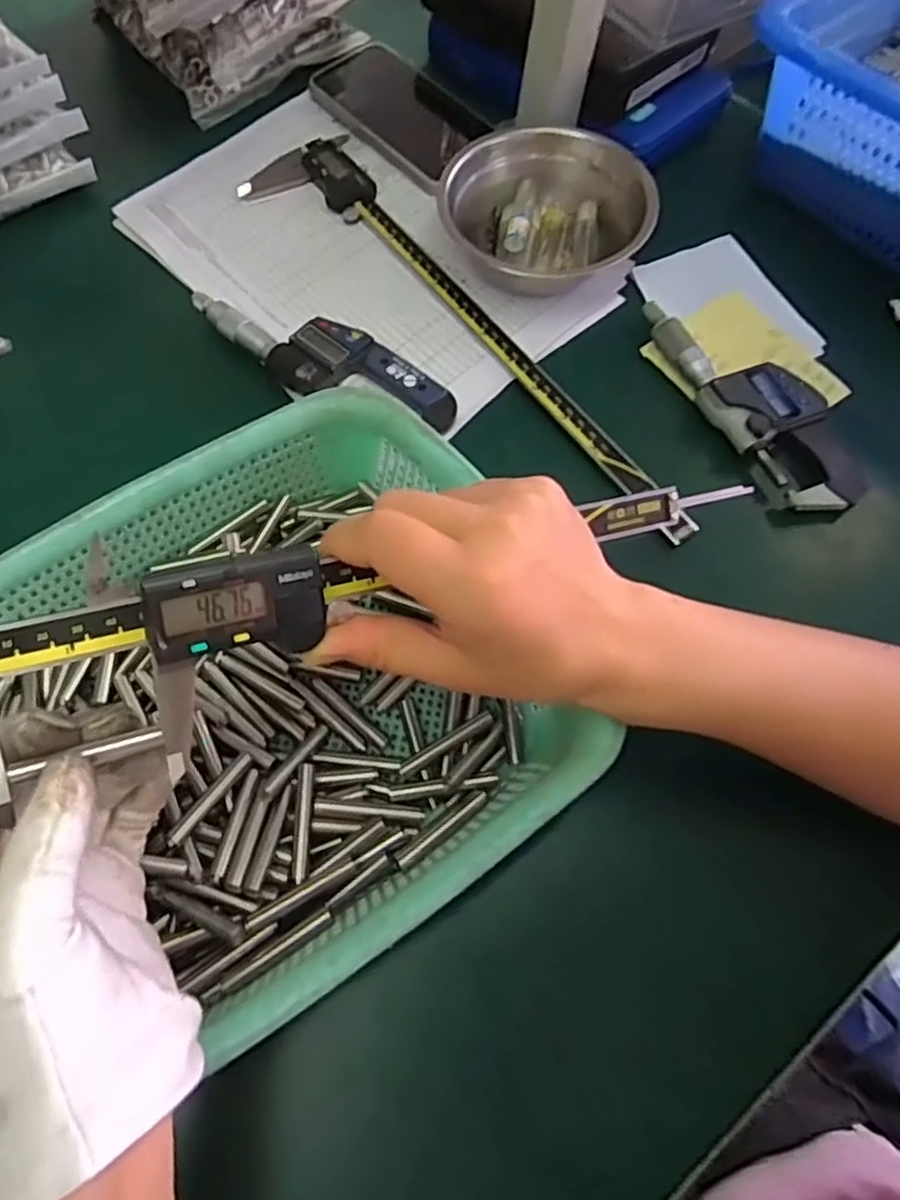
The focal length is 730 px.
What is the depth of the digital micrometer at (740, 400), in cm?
42.0
